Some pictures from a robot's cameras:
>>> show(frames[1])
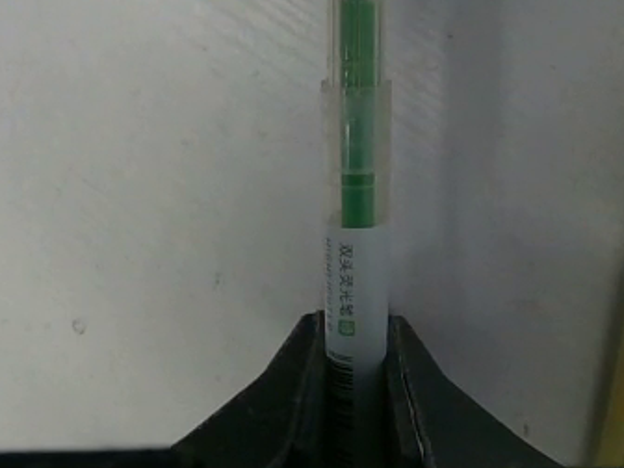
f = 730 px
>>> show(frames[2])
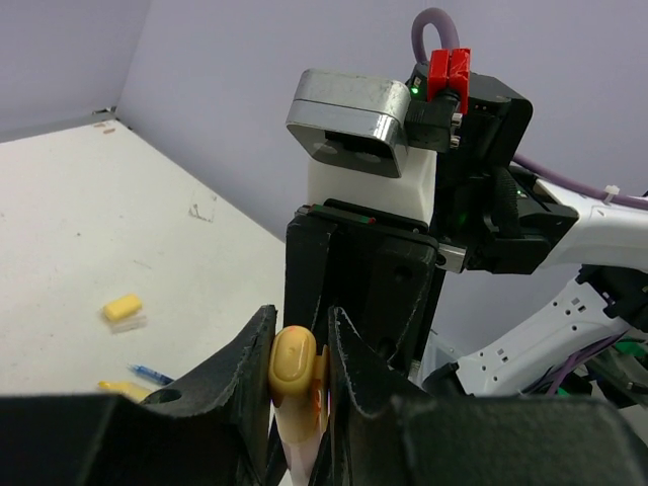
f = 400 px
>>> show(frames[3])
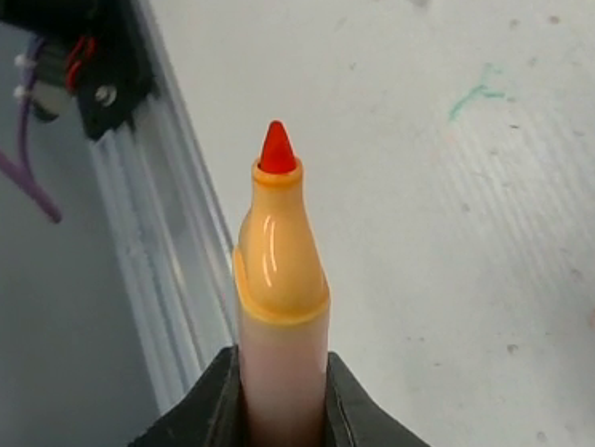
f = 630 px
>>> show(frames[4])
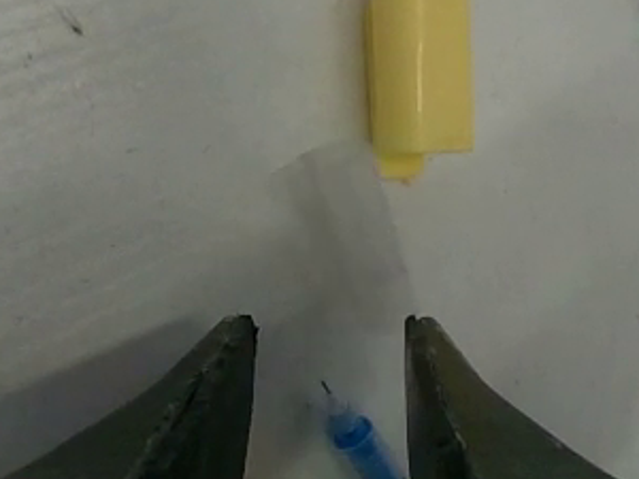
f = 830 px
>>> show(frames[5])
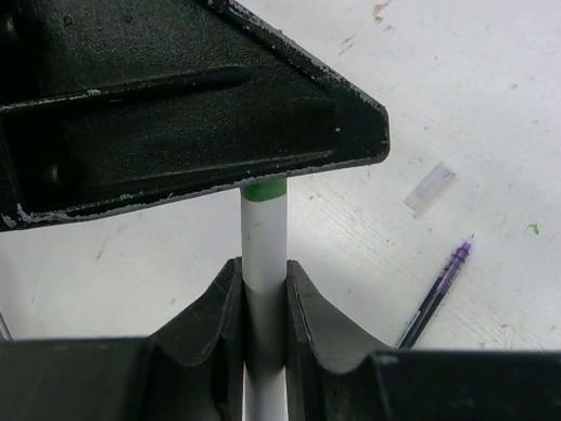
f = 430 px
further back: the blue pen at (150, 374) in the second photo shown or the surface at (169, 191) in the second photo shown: The surface at (169, 191) in the second photo shown
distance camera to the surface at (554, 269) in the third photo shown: 22.6 cm
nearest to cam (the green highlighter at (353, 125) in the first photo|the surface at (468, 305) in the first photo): The green highlighter at (353, 125) in the first photo
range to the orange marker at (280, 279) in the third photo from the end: 9.2 cm
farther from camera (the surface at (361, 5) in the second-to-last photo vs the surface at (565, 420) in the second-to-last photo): The surface at (565, 420) in the second-to-last photo
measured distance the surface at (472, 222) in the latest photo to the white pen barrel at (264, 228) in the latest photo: 23.6 cm
